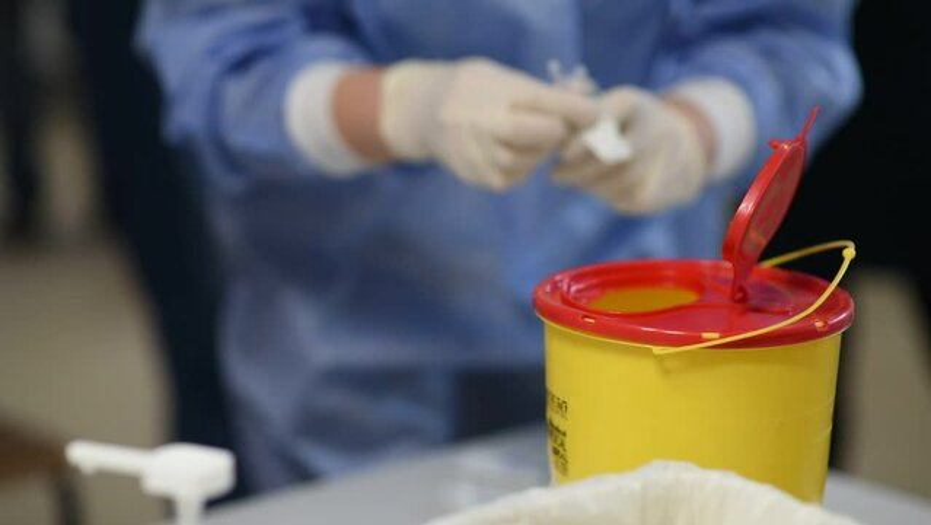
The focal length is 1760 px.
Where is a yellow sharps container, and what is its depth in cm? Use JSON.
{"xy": [700, 355], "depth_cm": 95.4}
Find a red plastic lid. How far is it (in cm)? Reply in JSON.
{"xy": [697, 304], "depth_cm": 100.4}
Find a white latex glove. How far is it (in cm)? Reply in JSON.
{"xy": [477, 118], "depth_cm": 118.9}
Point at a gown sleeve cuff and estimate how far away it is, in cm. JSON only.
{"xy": [319, 121], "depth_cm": 125.2}
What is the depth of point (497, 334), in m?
1.369
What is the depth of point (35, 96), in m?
1.378
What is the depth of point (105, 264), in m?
1.452
